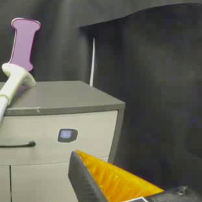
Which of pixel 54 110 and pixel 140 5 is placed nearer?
pixel 54 110

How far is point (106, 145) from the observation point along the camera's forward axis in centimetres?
49.7

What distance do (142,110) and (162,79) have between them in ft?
0.475

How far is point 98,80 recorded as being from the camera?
36.30 inches

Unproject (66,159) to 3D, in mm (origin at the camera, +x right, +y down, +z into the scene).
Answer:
(-70, 155, 465)

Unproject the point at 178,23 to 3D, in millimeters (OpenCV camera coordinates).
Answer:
(237, -223, 518)

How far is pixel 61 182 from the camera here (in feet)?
1.593

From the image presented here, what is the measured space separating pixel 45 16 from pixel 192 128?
78.6 cm

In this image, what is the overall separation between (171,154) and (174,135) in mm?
68

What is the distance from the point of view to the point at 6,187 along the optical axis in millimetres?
431

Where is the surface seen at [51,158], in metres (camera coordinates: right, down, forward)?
(-0.103, 0.149, 0.448)

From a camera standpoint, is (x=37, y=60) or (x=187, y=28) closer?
(x=187, y=28)

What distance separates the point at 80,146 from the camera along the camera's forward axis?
0.467 meters

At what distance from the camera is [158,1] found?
0.485m

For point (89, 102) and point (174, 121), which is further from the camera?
point (174, 121)

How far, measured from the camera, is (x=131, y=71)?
0.728 metres

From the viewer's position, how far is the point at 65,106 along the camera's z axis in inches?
16.68

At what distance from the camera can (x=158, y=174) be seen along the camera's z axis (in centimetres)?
63.7

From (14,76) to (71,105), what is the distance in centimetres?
14.7

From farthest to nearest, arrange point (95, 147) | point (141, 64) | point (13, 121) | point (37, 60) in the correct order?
point (37, 60)
point (141, 64)
point (95, 147)
point (13, 121)

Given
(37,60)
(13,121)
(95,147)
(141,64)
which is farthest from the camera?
(37,60)

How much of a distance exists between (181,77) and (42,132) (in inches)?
15.77

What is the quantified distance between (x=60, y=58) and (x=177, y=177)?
0.750 m
